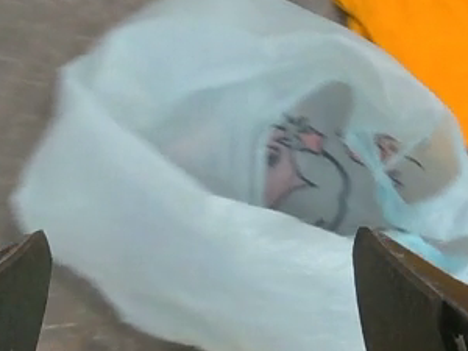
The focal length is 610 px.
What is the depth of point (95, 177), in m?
0.45
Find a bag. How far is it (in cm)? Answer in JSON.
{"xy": [214, 214], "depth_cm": 42.3}
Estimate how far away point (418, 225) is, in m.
0.51
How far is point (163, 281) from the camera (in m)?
0.45
